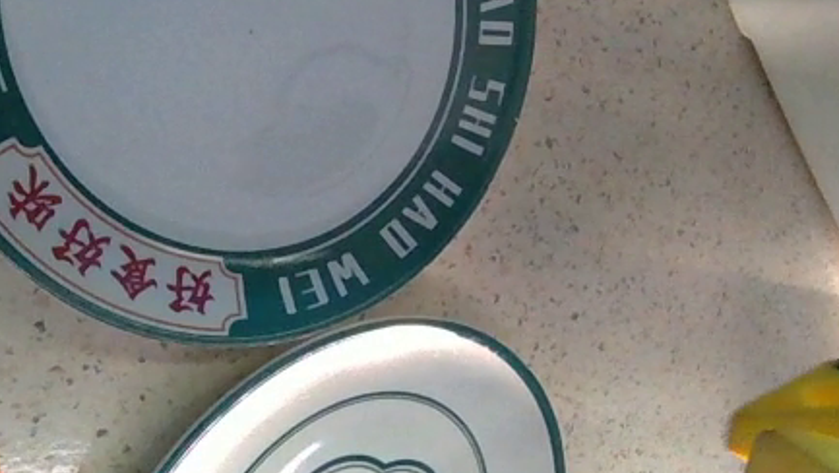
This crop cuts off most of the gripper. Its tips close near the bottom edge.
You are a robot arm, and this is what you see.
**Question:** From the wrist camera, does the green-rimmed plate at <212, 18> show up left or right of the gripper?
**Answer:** left

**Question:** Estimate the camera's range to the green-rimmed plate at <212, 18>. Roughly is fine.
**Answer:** approximately 20 centimeters

